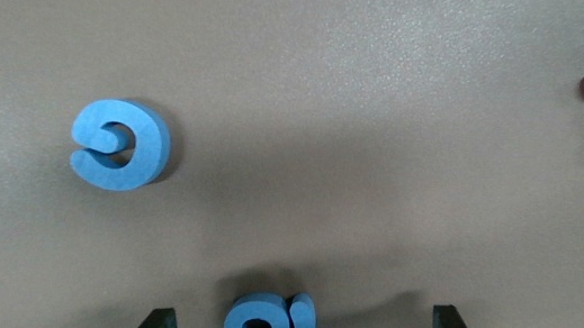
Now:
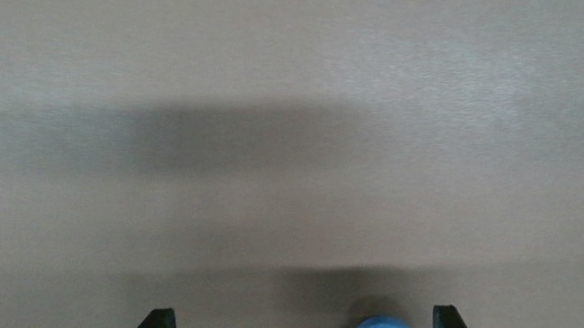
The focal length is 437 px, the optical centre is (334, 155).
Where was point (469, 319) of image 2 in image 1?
[220, 83]
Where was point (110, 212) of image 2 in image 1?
out of view
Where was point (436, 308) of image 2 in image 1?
on the gripper
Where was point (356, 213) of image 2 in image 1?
out of view
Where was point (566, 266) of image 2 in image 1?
out of view
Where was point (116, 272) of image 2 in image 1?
out of view
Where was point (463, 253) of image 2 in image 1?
out of view
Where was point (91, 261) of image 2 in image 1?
out of view
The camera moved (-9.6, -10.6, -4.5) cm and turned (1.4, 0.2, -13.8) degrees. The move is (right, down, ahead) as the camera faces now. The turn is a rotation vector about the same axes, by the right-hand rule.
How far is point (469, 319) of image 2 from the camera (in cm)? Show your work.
Match in image 1: (220, 83)
Lens distortion: small
With the camera's turn undone = (220, 83) rotated by (-1.4, -0.2, 13.8) degrees = (238, 69)
Shift in y = 69 - 319 = -250 px
Pixels from centre = 69 - 155 = -86 px
Depth = (focal length * move down - pixels from centre * move ahead) / shift = (437 * (-10.6) - (-86) * (-4.5)) / (-250) = (-4632.2 - 387) / (-250) = -5019.2 / (-250) = 20.1 cm
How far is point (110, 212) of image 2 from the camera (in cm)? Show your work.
Match in image 1: out of view, so can't triangulate
Depth by eye ≈ 19.5 cm
